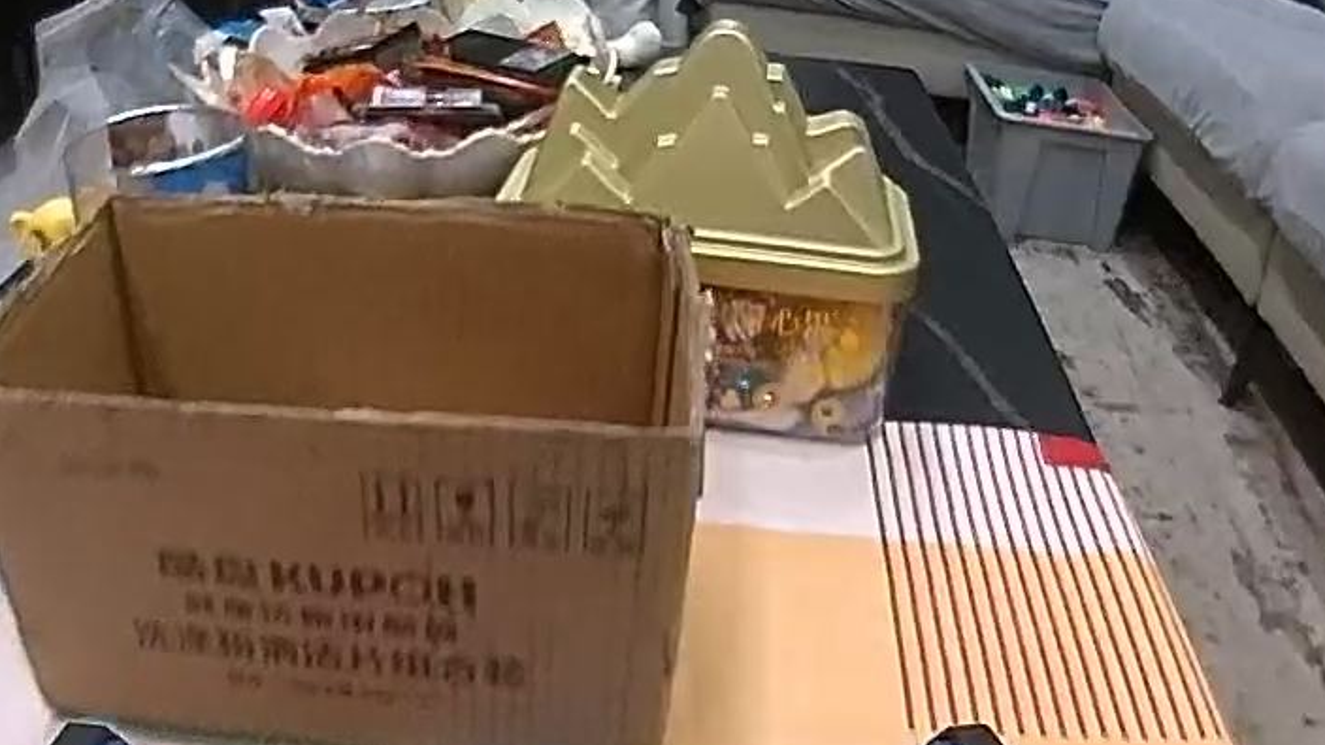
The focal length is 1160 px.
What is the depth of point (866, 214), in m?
0.53
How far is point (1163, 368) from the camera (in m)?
1.41
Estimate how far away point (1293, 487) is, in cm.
118.7
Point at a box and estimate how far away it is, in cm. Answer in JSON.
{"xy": [336, 470], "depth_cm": 32.6}
